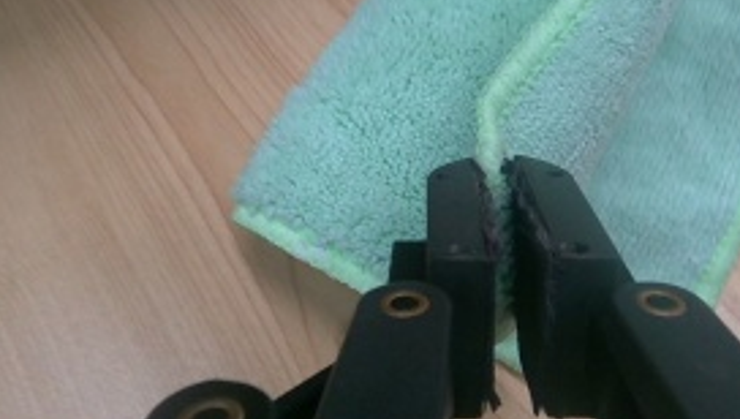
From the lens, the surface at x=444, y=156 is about 162mm away.
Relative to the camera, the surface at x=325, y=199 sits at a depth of 163mm.
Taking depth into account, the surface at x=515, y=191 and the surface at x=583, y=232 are 19mm apart.
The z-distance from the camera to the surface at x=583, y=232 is 78mm.
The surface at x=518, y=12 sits 176mm from the camera.
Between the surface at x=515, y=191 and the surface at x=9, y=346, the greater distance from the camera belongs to the surface at x=9, y=346.
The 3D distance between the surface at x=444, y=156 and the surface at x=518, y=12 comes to 55mm.
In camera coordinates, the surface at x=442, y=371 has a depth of 61mm.
